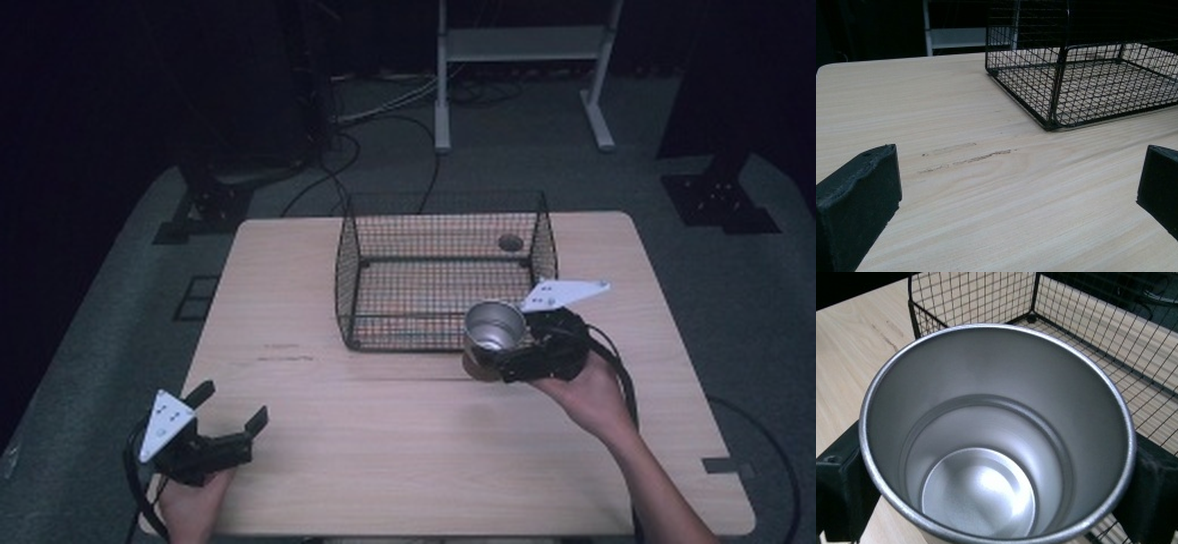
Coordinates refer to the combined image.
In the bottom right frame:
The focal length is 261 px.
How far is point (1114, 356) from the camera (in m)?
0.35
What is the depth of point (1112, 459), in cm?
6.9
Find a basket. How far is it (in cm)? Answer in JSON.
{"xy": [1124, 336], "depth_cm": 37.1}
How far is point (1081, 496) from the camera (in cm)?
7.7
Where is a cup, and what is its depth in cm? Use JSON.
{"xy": [994, 443], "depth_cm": 12.1}
